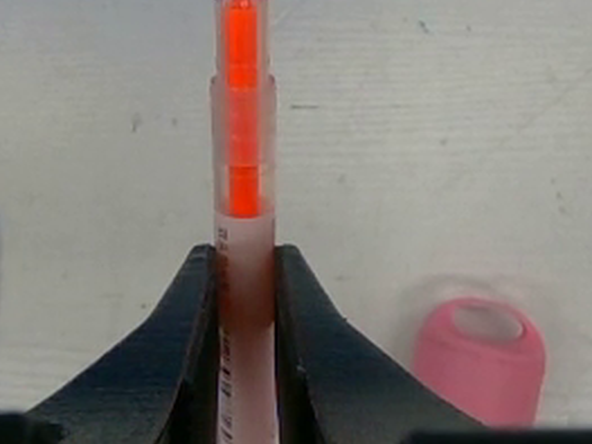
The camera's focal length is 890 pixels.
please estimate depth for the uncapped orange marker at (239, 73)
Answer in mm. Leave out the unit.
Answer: 129
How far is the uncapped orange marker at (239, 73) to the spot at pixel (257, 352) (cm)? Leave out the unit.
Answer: 4.2
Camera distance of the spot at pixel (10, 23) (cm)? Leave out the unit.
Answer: 32.9
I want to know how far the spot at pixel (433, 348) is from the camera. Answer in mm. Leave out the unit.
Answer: 292
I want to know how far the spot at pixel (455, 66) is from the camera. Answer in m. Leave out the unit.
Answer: 0.321
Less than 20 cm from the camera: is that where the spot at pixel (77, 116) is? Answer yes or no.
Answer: No
